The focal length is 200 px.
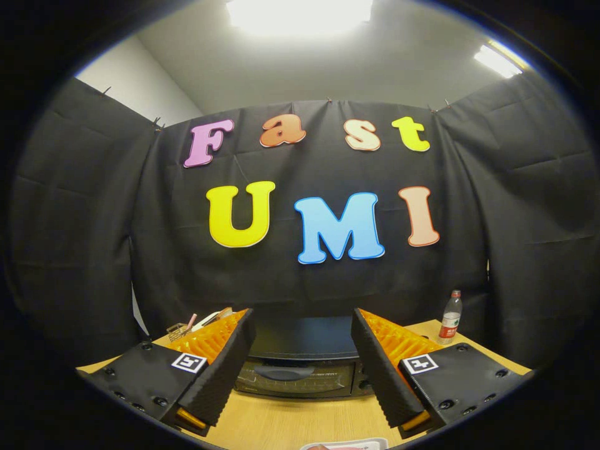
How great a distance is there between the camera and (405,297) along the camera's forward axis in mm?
745

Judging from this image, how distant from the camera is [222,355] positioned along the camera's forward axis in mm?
74

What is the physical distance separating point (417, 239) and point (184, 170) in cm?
125.9

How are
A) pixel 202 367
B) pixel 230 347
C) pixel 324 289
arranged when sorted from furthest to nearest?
pixel 324 289 → pixel 230 347 → pixel 202 367

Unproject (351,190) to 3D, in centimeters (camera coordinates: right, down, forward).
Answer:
(23.1, -18.1, 89.3)

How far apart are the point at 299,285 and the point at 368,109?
1237 millimetres

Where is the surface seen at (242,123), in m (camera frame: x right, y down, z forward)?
(-0.353, -0.709, 1.072)

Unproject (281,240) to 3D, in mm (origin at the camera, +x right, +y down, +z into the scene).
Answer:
(-77, 75, 843)

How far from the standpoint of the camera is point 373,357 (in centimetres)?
8.1

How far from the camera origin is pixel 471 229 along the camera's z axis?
0.725 m

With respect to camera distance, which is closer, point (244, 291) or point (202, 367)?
point (202, 367)

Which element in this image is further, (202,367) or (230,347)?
(230,347)

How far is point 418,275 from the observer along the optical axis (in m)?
0.766

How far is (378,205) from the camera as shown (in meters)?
0.864

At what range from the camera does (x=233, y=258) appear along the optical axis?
2.728 ft

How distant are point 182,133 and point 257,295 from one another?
1.252 m

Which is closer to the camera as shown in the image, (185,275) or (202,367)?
(202,367)

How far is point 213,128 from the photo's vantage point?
1086mm

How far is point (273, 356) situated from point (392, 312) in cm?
63.0

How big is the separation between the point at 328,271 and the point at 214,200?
2.100 feet

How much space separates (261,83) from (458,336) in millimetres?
3263

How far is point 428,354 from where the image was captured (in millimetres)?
59

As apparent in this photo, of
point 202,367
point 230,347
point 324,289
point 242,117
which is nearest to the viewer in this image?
point 202,367
